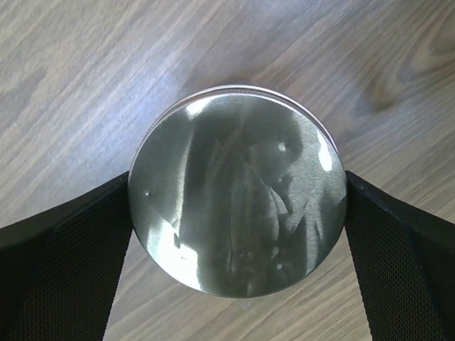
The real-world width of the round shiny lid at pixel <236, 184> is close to 7.8 cm.
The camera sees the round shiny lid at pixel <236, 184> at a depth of 12.1 cm.
